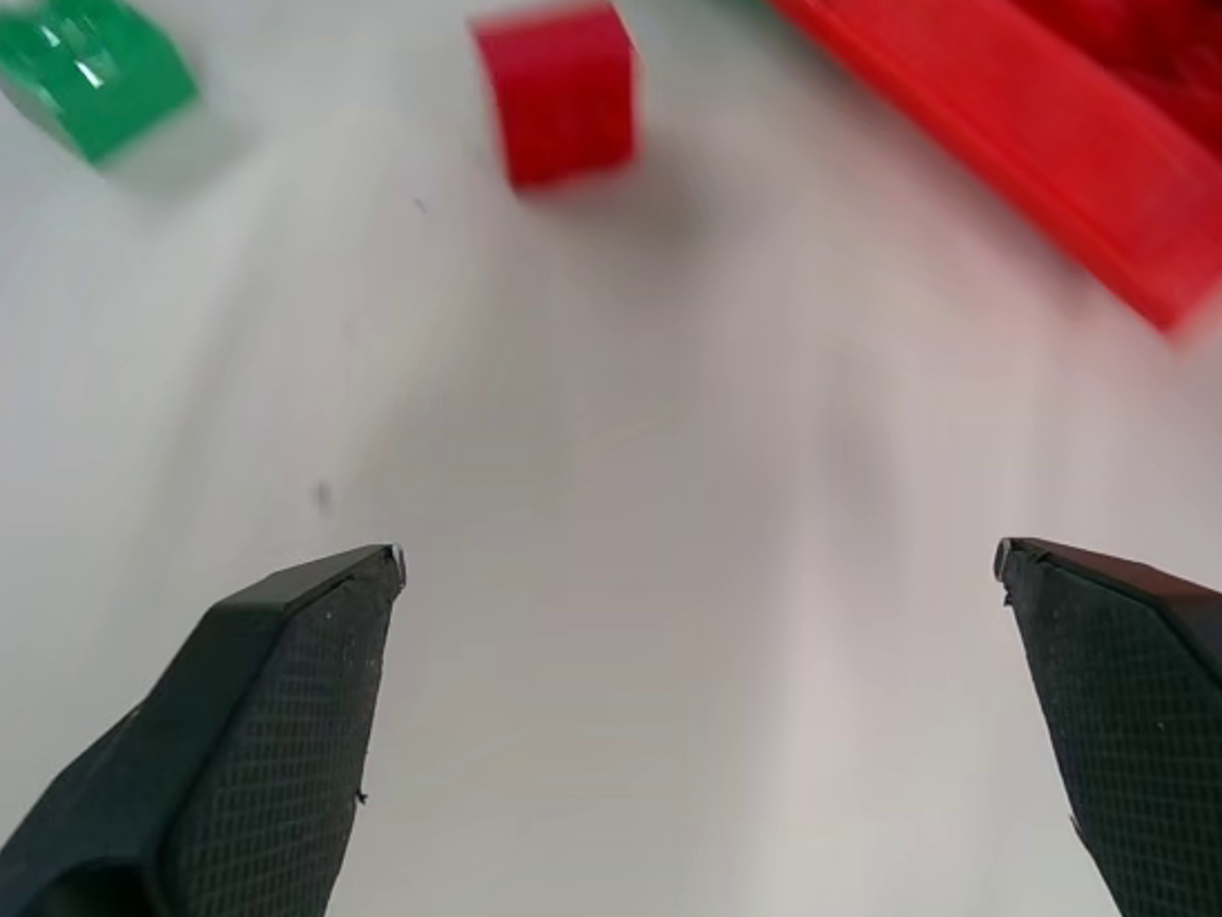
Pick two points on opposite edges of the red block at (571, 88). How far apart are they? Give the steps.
Physical size: about 3.0 cm
Endpoints: (496, 107), (633, 74)
Apparent size = sqrt((633 - 496)^2 + (107 - 74)^2) = 141 px
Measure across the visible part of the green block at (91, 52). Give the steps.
Physical size: about 3.4 cm
Endpoints: (21, 109), (139, 15)
Apparent size = sqrt((139 - 21)^2 + (109 - 15)^2) = 151 px
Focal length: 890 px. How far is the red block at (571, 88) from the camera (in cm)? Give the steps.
Depth = focal length * physical size / apparent size = 890 * 3.0 / 141 = 18.9 cm
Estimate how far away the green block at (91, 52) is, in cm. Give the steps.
Depth = focal length * physical size / apparent size = 890 * 3.4 / 151 = 20.0 cm
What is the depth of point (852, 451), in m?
0.185
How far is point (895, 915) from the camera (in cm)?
14.4
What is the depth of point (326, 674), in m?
0.080
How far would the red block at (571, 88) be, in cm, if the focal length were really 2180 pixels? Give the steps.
Depth = focal length * physical size / apparent size = 2180 * 3.0 / 141 = 46.4 cm
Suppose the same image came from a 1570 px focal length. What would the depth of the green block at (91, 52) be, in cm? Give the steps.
Depth = focal length * physical size / apparent size = 1570 * 3.4 / 151 = 35.4 cm
